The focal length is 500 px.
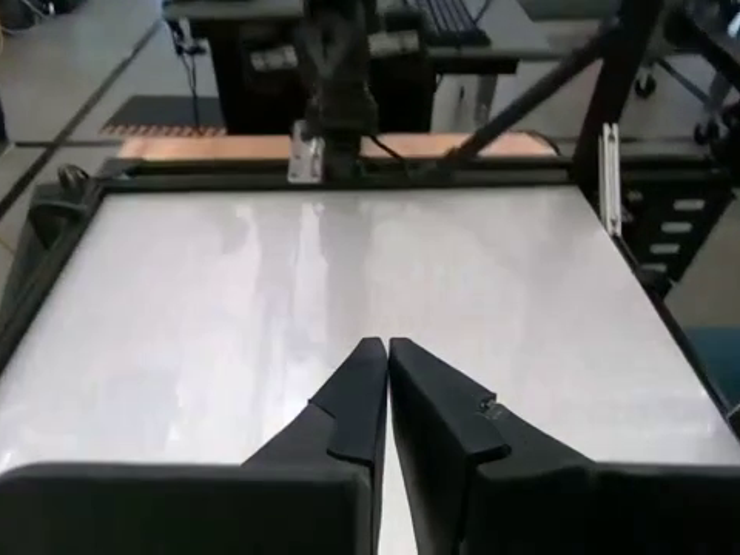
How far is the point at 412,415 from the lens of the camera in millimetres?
88

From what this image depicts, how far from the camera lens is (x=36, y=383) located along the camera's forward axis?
1.636 feet

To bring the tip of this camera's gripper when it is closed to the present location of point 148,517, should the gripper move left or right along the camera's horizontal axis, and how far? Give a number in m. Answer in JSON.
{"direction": "left", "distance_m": 0.020}

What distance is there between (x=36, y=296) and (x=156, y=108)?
2727mm

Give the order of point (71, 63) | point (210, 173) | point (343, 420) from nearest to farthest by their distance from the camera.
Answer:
point (343, 420) < point (210, 173) < point (71, 63)

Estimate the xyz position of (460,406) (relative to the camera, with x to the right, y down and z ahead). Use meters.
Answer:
(0.013, 0.019, 0.074)

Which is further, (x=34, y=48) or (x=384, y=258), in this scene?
(x=34, y=48)

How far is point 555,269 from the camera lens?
0.646 metres

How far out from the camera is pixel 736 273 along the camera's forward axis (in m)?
2.076

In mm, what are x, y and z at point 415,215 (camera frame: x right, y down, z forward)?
(64, -90, 728)

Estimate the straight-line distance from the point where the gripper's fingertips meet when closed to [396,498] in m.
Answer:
0.354

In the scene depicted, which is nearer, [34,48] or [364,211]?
[364,211]

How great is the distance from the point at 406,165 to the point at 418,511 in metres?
0.734

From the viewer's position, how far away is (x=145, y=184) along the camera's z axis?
0.756 meters

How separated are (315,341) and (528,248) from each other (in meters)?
0.317

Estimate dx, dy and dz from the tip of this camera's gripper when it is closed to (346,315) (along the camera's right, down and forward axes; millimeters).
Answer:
(-32, 23, 467)

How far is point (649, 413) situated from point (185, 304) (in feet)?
1.660

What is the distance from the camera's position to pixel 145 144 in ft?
2.834

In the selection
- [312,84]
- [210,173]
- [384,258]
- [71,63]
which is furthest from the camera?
[71,63]

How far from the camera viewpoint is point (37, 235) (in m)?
0.681

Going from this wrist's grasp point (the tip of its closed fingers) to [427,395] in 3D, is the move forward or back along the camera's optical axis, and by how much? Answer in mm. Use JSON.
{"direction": "back", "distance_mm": 31}

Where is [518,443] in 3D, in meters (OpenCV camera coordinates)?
(0.018, 0.021, 0.063)

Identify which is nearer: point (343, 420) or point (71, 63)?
point (343, 420)

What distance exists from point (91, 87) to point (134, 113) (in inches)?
21.76

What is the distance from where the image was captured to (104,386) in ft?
1.632

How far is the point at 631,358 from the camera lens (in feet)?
1.763

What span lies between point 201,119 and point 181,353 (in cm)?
258.4
